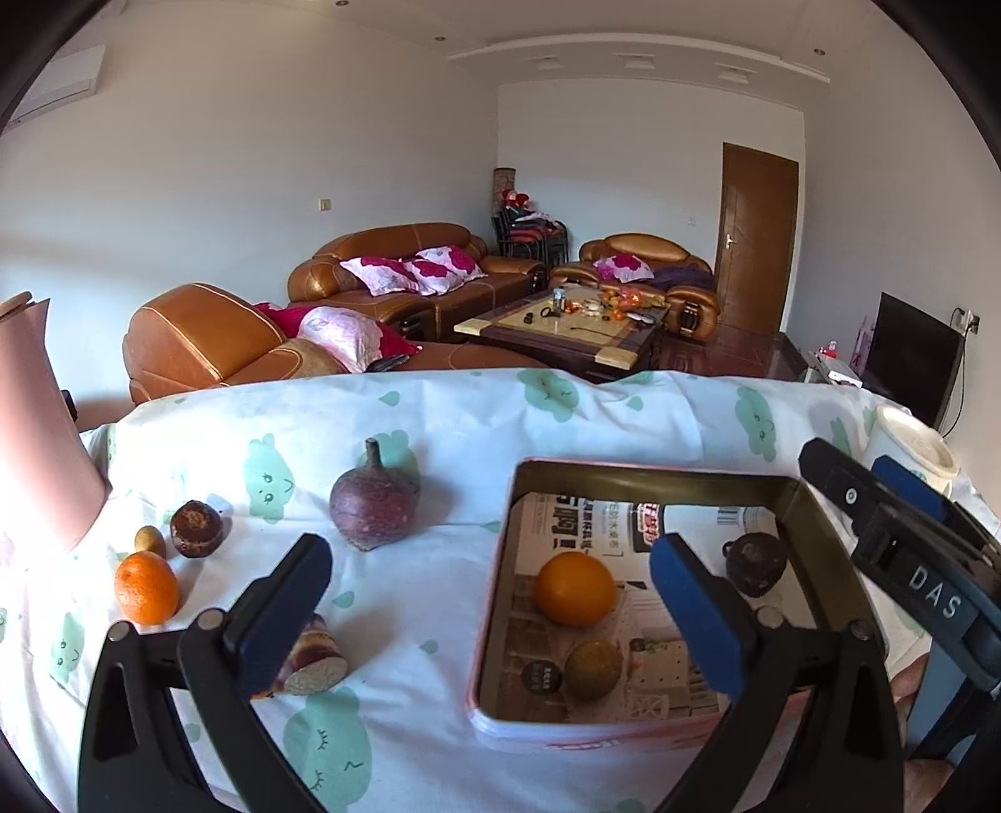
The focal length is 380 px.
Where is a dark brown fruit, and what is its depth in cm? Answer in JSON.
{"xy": [373, 501], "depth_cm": 19.9}
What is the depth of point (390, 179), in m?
2.656
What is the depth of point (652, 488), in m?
0.220
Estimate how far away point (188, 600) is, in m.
0.162
